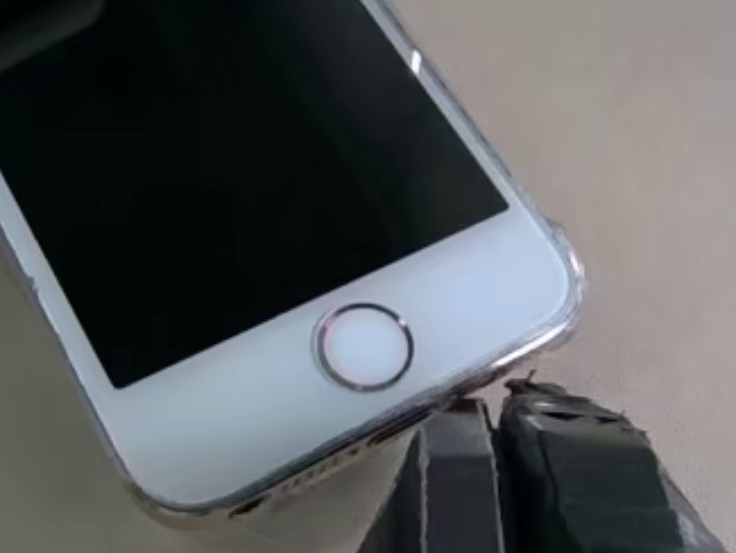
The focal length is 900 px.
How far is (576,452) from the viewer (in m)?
0.074

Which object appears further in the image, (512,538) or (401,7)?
(401,7)

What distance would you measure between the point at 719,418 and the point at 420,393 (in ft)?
0.149

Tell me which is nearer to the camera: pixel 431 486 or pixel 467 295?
pixel 431 486

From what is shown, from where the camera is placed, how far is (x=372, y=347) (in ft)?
0.326

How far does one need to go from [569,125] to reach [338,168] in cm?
4.0

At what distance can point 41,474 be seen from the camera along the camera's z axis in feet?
0.321

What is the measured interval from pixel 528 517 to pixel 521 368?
3.9 cm

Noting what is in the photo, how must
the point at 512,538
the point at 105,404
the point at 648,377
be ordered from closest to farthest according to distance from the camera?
1. the point at 512,538
2. the point at 105,404
3. the point at 648,377

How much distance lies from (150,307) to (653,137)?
0.260ft

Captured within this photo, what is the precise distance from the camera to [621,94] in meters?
0.136

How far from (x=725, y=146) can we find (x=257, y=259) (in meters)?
0.078

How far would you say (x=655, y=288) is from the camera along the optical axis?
122 millimetres

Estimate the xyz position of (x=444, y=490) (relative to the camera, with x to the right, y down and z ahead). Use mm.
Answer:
(6, 18, 72)

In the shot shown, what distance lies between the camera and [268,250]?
0.335 ft

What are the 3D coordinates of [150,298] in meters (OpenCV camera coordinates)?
(-0.023, 0.002, 0.097)

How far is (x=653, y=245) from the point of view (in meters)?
0.125

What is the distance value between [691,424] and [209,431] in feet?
0.206

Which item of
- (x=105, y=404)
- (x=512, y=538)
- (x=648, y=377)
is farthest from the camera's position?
(x=648, y=377)

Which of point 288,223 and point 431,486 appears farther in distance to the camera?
point 288,223

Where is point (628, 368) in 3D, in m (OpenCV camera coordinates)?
(0.034, 0.012, 0.116)

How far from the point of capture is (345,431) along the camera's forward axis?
3.76 inches

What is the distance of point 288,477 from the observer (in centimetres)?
9.5
